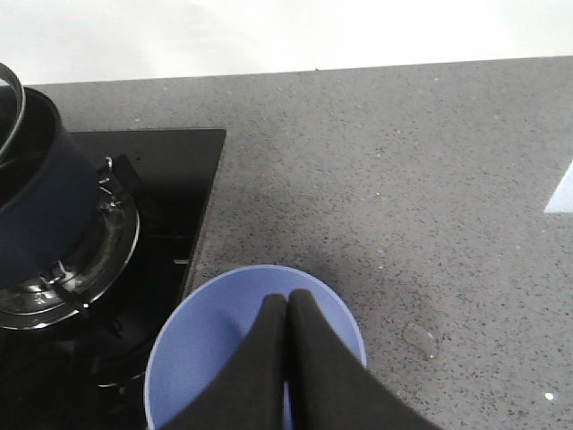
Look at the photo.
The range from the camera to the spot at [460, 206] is 419 mm.
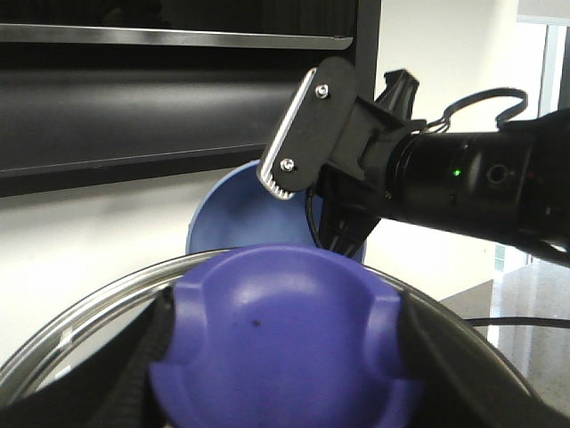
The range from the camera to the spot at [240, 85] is 483 mm.
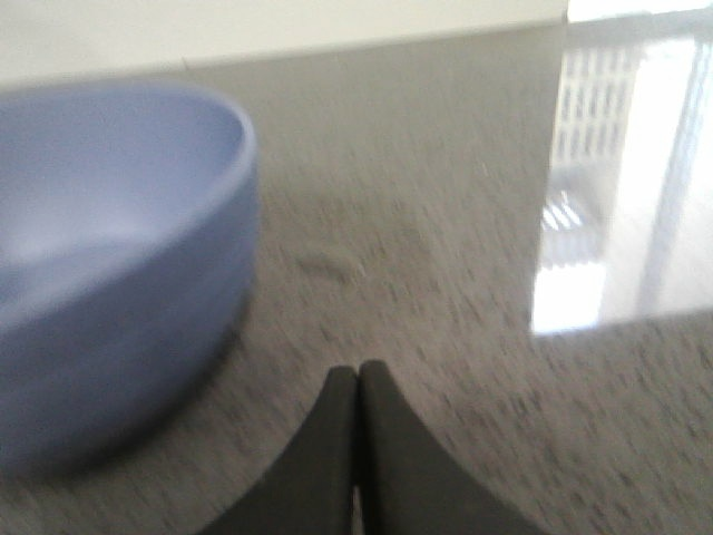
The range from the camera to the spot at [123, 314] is 116 mm.
